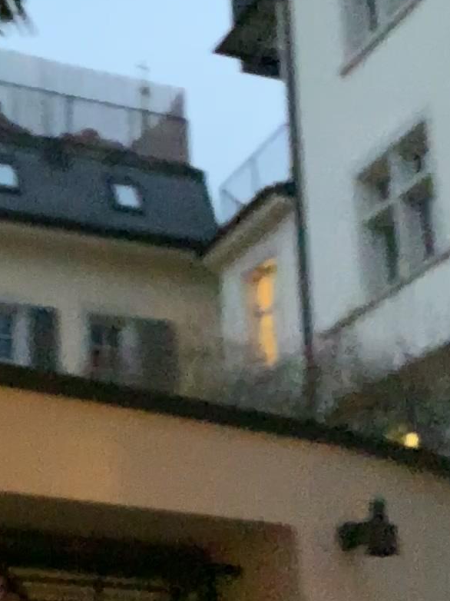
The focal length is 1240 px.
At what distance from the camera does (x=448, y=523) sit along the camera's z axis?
16.3 feet

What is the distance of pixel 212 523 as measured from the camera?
455 centimetres

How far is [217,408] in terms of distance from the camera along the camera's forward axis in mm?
4678

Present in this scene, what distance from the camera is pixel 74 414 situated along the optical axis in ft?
13.7

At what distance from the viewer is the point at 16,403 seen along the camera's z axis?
13.3 feet
